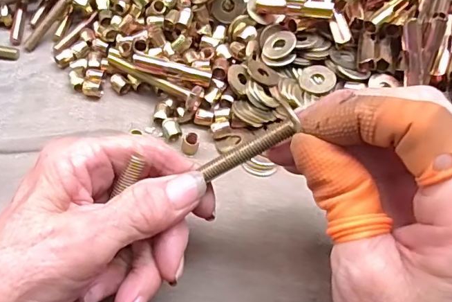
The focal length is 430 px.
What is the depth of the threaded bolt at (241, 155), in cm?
17.7
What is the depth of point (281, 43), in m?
0.275
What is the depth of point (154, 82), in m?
0.259
